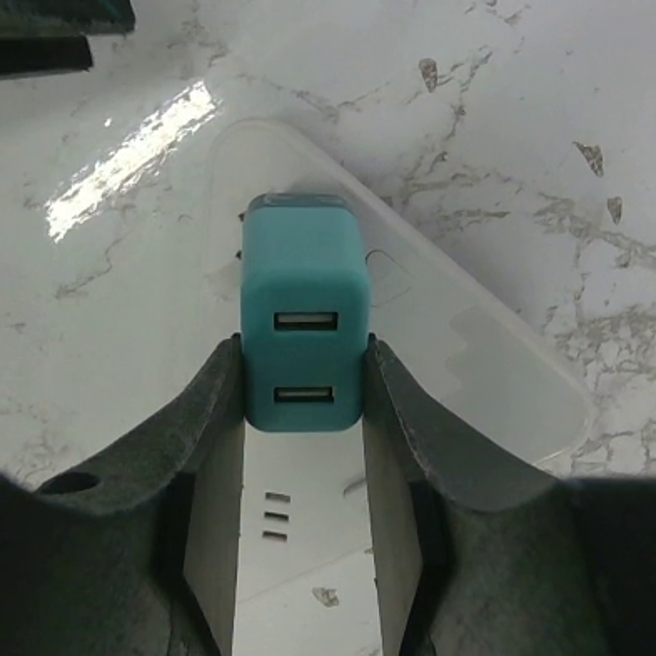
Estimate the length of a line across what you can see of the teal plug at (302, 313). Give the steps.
Physical size ≈ 2.6 cm
Opposite edges: (241, 313), (369, 313)
Size in pixels = 369 − 241 = 128 px
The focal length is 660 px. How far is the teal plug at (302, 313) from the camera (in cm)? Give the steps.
Depth = focal length × physical size / size in pixels = 660 × 2.6 / 128 = 13.4 cm
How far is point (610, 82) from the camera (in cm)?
21.8
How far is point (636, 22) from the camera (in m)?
0.215
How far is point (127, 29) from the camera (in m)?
0.155
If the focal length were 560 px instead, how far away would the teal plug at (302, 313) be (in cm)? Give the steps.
Depth = focal length × physical size / size in pixels = 560 × 2.6 / 128 = 11.4 cm
